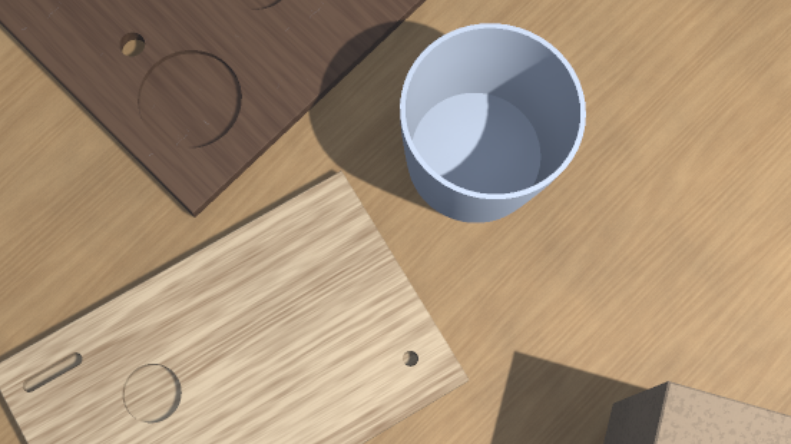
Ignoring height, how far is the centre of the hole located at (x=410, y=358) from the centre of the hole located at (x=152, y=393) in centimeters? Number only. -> 11.6
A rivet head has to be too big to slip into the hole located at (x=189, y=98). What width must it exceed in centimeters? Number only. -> 4.9
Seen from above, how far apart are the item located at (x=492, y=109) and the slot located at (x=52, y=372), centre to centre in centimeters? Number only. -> 21.7
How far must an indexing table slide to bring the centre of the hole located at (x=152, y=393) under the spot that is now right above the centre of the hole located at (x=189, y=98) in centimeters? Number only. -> 13.9
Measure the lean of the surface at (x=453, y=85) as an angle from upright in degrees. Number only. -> 7
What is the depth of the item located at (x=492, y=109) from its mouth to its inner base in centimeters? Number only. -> 6.1
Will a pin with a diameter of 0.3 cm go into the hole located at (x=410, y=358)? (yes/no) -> yes
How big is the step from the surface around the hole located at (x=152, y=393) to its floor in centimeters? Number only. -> 0.5
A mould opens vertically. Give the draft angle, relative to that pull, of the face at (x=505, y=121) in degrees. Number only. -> 90
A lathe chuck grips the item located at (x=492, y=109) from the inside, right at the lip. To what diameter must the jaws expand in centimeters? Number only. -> 7.3
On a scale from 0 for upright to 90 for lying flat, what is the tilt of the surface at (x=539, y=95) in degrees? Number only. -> 6
